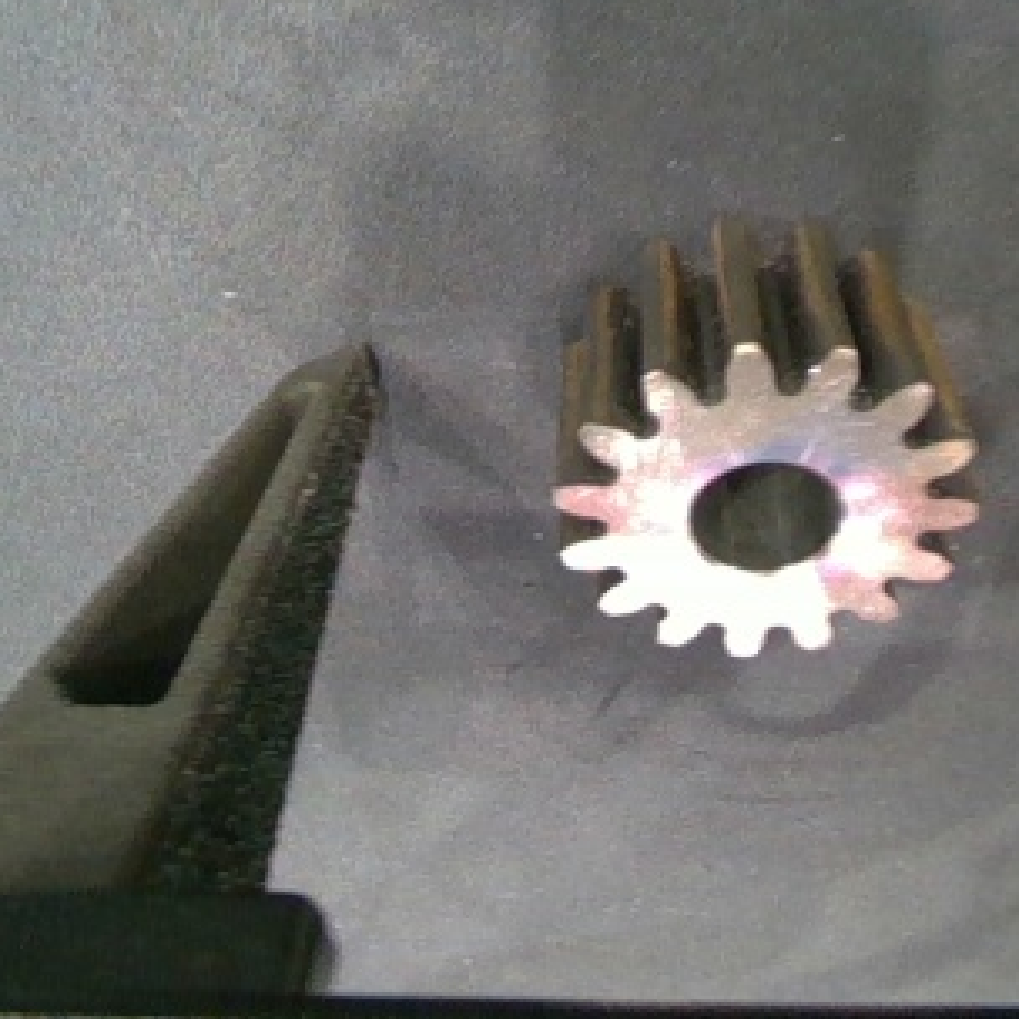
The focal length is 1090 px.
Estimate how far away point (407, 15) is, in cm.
10.1
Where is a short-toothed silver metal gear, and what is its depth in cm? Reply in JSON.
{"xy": [769, 440], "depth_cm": 10.2}
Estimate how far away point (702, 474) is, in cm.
10.4
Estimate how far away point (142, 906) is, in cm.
6.4
